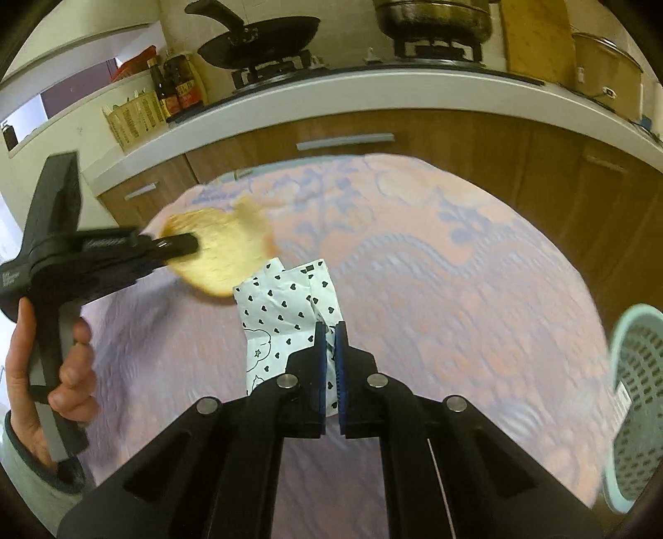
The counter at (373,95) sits 0.28 m from the camera.
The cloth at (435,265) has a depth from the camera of 0.18 m.
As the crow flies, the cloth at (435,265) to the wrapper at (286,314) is 0.11 m.
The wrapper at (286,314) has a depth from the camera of 0.15 m.
